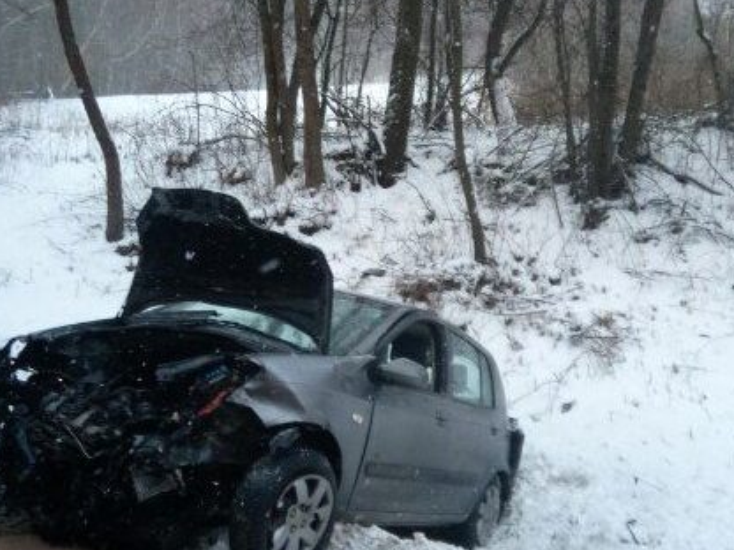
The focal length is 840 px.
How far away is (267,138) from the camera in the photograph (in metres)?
14.1

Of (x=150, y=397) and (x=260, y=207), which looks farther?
(x=260, y=207)

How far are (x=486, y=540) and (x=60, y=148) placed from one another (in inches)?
545

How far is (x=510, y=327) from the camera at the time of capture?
34.0 feet

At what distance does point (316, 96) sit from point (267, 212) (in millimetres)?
1994

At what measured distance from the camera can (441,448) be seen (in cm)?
529

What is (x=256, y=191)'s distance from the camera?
43.7 ft

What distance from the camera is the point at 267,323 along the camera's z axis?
4.69 m

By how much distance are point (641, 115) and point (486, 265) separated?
13.2 ft

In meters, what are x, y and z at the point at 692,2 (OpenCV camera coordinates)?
(5.88, -4.92, 15.25)

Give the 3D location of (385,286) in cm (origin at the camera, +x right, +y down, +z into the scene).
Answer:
(24, 15, 1100)

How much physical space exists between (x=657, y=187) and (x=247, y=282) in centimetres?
950

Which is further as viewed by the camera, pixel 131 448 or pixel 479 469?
pixel 479 469

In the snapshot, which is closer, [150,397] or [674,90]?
[150,397]

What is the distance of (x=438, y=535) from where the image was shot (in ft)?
20.5

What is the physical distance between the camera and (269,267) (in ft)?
15.6

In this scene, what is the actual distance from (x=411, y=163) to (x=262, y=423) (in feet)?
34.4

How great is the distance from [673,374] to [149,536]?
6.95m

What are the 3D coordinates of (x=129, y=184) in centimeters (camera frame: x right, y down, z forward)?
(-409, -156, 1440)

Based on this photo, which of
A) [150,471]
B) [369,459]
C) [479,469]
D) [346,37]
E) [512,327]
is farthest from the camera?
[346,37]

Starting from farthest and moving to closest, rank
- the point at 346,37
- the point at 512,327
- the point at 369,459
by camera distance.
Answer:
the point at 346,37 → the point at 512,327 → the point at 369,459

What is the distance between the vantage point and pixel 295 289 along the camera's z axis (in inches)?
184

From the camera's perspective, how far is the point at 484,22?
1731cm
